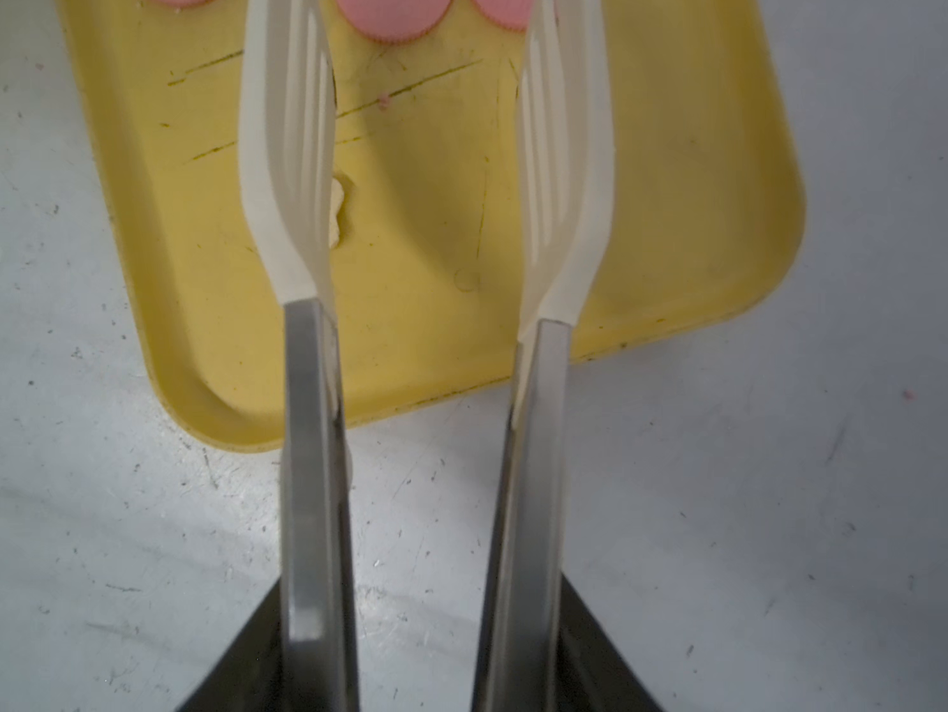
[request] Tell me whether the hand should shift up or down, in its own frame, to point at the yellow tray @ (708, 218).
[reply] up
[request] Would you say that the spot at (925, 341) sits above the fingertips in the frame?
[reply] yes
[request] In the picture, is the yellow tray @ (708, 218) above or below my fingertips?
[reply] above
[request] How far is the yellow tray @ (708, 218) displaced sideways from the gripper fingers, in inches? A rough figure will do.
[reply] 4 inches to the right
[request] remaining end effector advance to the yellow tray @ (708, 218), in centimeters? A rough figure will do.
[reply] 9 centimeters
